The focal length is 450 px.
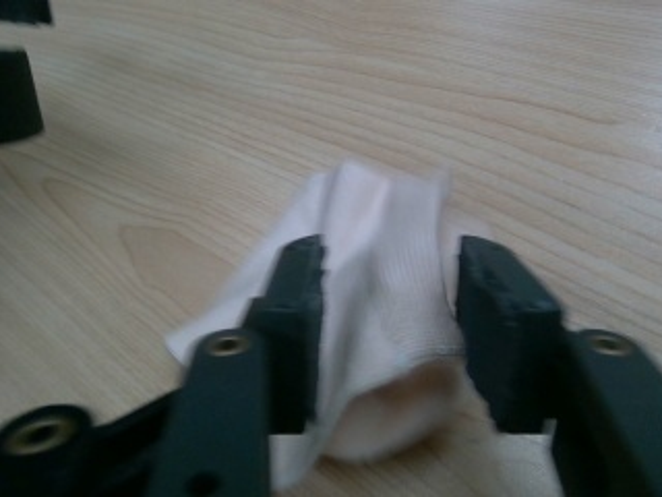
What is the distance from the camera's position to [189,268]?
16.7 centimetres

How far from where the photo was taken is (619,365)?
6.3 cm

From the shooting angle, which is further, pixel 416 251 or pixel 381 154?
pixel 381 154

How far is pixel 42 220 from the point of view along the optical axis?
197 millimetres

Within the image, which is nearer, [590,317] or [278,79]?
[590,317]

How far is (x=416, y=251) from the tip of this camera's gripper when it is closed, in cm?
2.0

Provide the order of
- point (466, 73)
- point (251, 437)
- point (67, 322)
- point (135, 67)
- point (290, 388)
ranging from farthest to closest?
point (135, 67)
point (466, 73)
point (67, 322)
point (290, 388)
point (251, 437)

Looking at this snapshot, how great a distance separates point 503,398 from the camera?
76 mm

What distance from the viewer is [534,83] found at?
7.04 inches

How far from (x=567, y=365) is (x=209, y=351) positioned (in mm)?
56

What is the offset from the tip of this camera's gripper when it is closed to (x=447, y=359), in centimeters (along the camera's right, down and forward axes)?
(1.3, 2.0, -0.7)

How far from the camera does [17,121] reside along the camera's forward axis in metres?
0.117

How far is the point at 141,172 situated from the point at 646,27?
0.225 m

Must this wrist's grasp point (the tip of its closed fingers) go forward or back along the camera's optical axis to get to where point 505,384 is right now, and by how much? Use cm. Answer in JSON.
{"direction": "back", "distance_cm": 3.7}

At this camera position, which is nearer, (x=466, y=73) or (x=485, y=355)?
(x=485, y=355)

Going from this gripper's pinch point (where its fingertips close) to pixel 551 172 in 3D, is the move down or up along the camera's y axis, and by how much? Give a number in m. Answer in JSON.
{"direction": "up", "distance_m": 0.033}

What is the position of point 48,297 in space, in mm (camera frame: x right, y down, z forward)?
(-106, 18, 173)

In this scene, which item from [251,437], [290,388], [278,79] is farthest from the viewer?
[278,79]

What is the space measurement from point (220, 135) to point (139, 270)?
0.229 feet

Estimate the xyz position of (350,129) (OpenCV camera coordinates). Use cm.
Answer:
(0.8, -5.0, 18.7)

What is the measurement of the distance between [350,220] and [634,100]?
11.8 centimetres

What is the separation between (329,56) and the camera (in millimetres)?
217

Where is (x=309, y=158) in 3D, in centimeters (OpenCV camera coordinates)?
(-0.9, -3.6, 18.3)

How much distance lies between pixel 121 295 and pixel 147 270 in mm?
13

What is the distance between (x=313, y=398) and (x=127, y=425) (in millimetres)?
30

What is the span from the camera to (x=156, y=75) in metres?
0.239

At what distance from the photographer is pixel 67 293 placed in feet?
0.567
